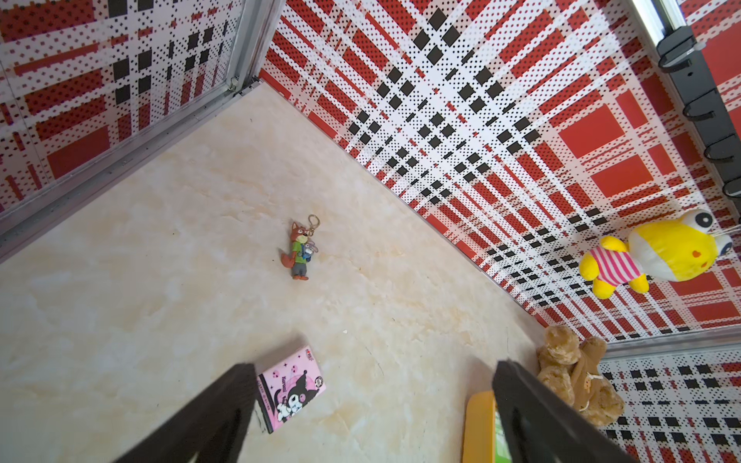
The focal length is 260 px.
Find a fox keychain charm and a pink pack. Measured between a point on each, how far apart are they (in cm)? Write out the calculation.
Fox keychain charm: pixel (294, 261), depth: about 36.7 cm
Pink pack: pixel (291, 383), depth: about 28.8 cm
Gap in the image plane: about 11.9 cm
Depth gap = 36.7 - 28.8 = 7.9 cm
Total distance = sqrt(gap in the image plane^2 + depth gap^2) = sqrt(11.9^2 + 7.9^2) = 14.3 cm
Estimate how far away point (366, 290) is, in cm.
44.0
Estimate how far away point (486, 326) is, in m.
0.616
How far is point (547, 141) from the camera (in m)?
0.476
